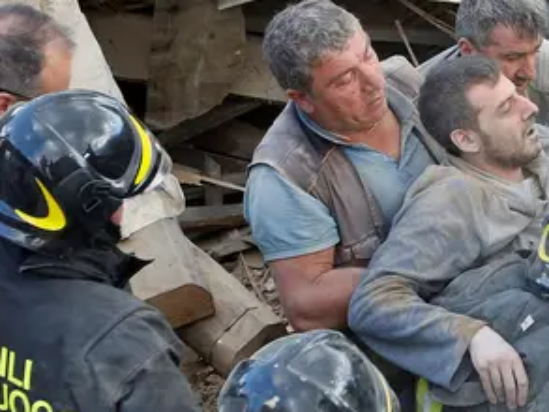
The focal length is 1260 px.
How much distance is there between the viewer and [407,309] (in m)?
3.25

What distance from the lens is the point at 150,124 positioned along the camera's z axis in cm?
614

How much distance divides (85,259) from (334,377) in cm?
80

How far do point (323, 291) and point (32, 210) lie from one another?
1.08 m

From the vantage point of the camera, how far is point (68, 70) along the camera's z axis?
3.45 m

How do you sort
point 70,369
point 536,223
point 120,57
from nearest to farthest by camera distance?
point 70,369
point 536,223
point 120,57

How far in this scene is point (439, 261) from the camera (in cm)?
334

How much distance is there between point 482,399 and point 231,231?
3336 millimetres

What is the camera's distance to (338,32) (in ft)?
11.9

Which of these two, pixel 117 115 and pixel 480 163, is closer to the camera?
pixel 117 115

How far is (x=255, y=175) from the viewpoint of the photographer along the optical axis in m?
3.76

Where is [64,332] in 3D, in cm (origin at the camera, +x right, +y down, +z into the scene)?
(-45, 28, 284)

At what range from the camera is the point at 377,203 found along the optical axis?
3.74m

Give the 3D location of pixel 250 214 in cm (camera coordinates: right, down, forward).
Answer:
(-7, 3, 375)

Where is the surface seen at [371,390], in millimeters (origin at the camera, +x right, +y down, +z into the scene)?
(189, 360, 2453)

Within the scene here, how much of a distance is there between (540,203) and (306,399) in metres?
1.40

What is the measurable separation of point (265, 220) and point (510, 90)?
2.64 ft

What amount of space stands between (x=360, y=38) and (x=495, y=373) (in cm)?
114

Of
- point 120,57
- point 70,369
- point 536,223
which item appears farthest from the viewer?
point 120,57

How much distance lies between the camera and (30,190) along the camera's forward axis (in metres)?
2.83

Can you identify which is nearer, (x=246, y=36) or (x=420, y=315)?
(x=420, y=315)

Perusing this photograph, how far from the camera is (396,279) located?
11.0 ft
